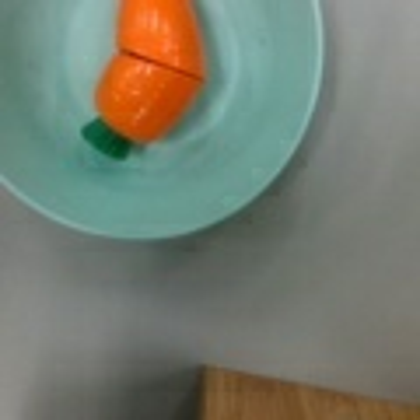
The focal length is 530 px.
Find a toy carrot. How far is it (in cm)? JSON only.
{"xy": [148, 75], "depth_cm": 19.6}
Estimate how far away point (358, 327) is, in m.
0.259
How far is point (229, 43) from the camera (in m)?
0.224
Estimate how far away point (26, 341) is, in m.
0.261
